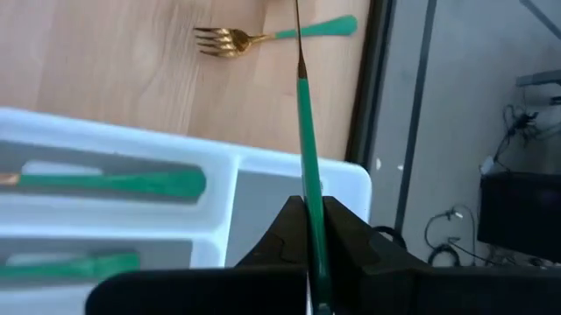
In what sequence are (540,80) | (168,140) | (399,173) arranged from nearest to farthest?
1. (168,140)
2. (399,173)
3. (540,80)

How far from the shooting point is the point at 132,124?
0.202 m

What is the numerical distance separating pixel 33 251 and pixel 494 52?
257.9 centimetres

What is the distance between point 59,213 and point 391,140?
155.0 cm

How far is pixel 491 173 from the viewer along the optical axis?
78.29 inches

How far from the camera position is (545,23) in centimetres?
229.0

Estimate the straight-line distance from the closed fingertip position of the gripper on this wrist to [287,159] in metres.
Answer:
0.107

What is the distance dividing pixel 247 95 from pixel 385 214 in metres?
1.465

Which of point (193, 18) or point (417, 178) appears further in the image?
point (417, 178)

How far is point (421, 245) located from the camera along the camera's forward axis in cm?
169.0

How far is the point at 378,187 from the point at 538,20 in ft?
6.891

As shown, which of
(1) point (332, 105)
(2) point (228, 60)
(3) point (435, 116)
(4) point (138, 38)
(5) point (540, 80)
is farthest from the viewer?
(5) point (540, 80)

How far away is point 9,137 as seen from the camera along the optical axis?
166mm

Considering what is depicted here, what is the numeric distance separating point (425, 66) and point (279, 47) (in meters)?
1.683

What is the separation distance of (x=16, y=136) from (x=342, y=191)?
0.235m

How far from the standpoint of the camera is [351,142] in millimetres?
295

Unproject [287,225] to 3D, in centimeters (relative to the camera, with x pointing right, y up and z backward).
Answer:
(0.1, -1.8, -7.8)

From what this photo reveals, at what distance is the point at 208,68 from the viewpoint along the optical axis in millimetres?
225

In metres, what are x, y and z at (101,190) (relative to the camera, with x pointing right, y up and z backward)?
(-0.122, -0.021, -0.190)

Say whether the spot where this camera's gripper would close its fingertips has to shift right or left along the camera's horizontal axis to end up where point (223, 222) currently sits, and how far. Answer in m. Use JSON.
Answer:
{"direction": "left", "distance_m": 0.050}

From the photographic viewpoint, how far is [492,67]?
1.973 metres

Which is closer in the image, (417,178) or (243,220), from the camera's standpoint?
(243,220)

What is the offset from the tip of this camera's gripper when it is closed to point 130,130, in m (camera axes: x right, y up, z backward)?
(-0.097, 0.035, -0.052)

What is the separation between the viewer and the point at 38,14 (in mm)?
175

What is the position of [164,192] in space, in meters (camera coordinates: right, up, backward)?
(-0.086, -0.025, -0.208)

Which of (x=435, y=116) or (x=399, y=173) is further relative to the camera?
(x=435, y=116)

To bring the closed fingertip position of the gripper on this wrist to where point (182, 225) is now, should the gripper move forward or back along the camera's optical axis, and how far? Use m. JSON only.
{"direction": "forward", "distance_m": 0.102}
